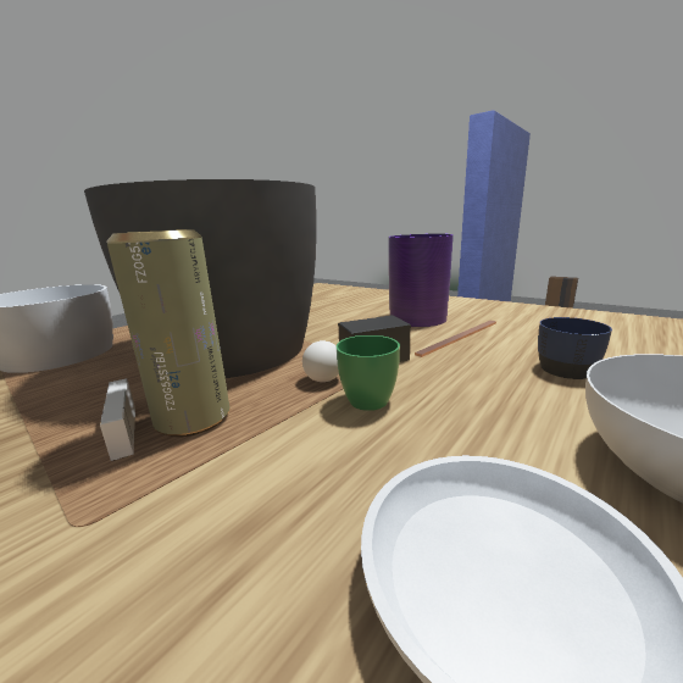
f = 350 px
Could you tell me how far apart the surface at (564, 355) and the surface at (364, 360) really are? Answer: 17.7 centimetres
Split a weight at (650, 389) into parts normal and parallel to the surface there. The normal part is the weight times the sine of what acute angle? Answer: 26°
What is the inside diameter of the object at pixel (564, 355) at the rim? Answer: 5.1 centimetres
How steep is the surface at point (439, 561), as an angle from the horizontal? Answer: 0°
